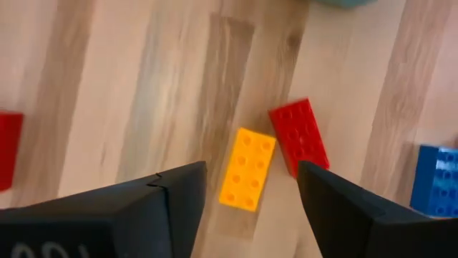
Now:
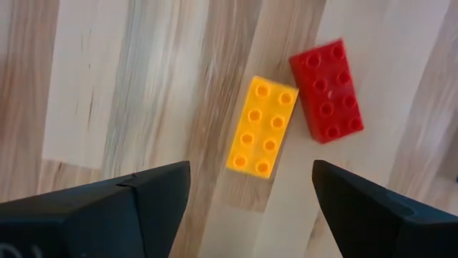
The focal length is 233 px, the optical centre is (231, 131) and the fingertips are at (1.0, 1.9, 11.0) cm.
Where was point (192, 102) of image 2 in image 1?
[189, 150]
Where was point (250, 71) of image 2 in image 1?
[237, 124]
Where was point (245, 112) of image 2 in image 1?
[234, 158]
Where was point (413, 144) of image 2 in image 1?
[371, 182]
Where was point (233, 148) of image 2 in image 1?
[224, 186]
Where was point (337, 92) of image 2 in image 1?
[306, 139]
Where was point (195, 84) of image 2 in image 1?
[191, 135]
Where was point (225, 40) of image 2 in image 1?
[216, 99]
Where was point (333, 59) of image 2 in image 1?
[301, 114]
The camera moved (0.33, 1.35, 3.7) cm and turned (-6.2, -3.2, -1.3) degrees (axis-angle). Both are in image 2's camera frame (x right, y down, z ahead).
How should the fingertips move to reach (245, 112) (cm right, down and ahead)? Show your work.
In image 1: (234, 158)
Lens distortion: small
With the camera's turn undone = (234, 158) rotated by (6.2, 3.2, 1.3) degrees = (247, 133)
Shift in y = 133 − 112 = 21 px
Pixels from centre = 133 − 131 = 2 px
Depth = (focal length × move down − pixels from centre × move ahead) / shift = (233 × 1.35 − 2 × 3.7) / 21 = (314.55 − 7.4) / 21 = 307.15 / 21 = 14.6 cm
Right of the camera = (x − centre x) × depth / focal length = (245 − 231) × 14.6 / 233 = 0.9 cm
Down from the camera = (y − centre y) × depth / focal length = (112 − 131) × 14.6 / 233 = -1.2 cm
Offset = (right, down, depth) − fingertips = (0.9, -1.2, 14.6) − (1.0, 1.9, 11.0) = (-0.1, -3.1, 3.6) cm
Between the fingers? no
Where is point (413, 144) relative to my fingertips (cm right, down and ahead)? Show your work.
In image 1: (371, 182)
Lens distortion: small
With the camera's turn undone = (371, 182) rotated by (6.2, 3.2, 1.3) degrees = (386, 161)
Shift in x = 386 − 413 = -27 px
Pixels from centre = 386 − 231 = 155 px
Depth = (focal length × move right − pixels from centre × move ahead) / shift = (233 × 0.33 − 155 × 3.7) / (-27) = (76.89 − 573.5) / (-27) = -496.61 / (-27) = 18.4 cm
Right of the camera ≈ 14.7 cm
Down from the camera ≈ 1.1 cm
Offset = (right, down, depth) − fingertips = (14.7, 1.1, 18.4) − (1.0, 1.9, 11.0) = (13.7, -0.8, 7.4) cm
Between the fingers? no
